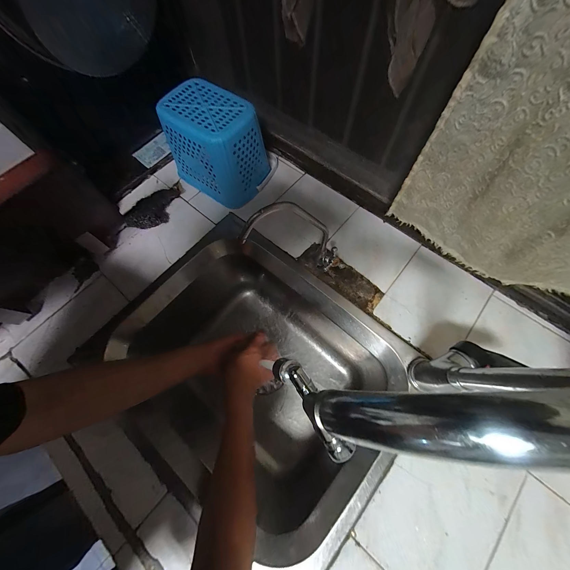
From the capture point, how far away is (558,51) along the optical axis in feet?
0.675

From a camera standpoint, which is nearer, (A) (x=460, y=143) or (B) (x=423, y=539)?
(A) (x=460, y=143)

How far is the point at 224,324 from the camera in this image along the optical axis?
0.637 m

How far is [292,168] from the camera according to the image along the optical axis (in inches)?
22.18

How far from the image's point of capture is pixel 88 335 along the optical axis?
0.445 m

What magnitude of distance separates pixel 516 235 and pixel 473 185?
91 mm

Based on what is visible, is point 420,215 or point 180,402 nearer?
point 420,215

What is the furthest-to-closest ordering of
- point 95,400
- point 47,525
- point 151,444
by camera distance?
1. point 47,525
2. point 151,444
3. point 95,400

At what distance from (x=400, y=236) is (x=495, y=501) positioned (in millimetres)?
434

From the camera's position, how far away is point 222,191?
1.697 ft

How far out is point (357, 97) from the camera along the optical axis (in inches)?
19.10

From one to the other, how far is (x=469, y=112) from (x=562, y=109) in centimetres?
7.3

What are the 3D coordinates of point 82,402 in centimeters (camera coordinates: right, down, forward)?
(-25.9, 15.0, 31.3)

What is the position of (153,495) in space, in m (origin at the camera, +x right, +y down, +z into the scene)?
(-0.191, 0.307, 0.356)

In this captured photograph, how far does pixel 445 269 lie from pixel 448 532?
1.297 feet

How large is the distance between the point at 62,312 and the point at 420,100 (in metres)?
0.754

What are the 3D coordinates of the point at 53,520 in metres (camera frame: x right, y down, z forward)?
(-0.415, 0.422, 0.438)

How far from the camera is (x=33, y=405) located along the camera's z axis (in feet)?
0.943

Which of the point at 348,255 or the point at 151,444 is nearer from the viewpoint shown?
the point at 151,444

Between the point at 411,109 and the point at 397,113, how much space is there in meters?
0.026

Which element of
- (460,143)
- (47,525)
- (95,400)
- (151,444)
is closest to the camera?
(460,143)

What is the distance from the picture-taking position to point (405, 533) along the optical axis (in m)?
0.329

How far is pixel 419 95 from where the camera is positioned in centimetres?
41.8
